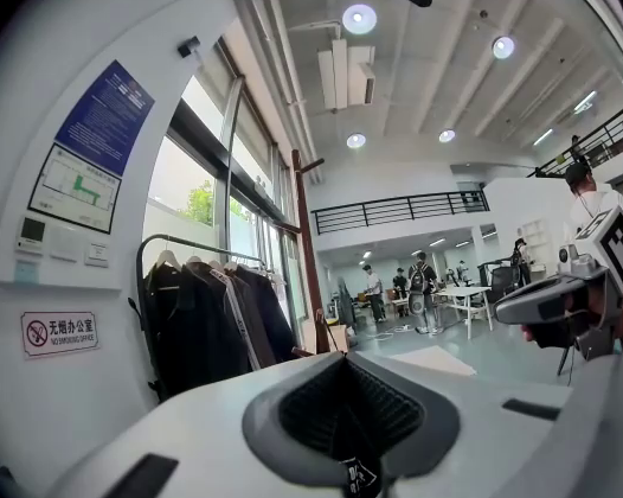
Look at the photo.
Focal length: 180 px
How far back from the lens is pixel (477, 216)? Round it. Tell me briefly.
The depth is 4.3 m.

Camera-to-pixel (425, 109) range? Round it. Tell me briefly.
Looks like 3.7 m.

Camera distance of pixel (461, 119)? Round it. Tell me briefly.
Its depth is about 3.8 m.

From where the camera stands, is pixel (429, 325) or pixel (499, 236) closer? Tell me briefly.
Looks like pixel (429, 325).

Is pixel (397, 139) out past 2 m from the camera?
Yes.

